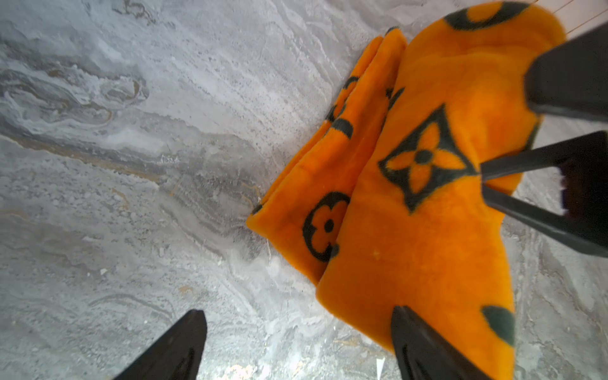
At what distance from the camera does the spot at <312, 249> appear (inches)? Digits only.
6.0
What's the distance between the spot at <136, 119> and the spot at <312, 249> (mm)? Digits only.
153
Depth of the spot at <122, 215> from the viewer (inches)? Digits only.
5.7
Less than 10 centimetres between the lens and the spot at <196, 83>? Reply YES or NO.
NO
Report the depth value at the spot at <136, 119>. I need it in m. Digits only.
0.152
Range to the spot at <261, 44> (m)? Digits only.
0.191
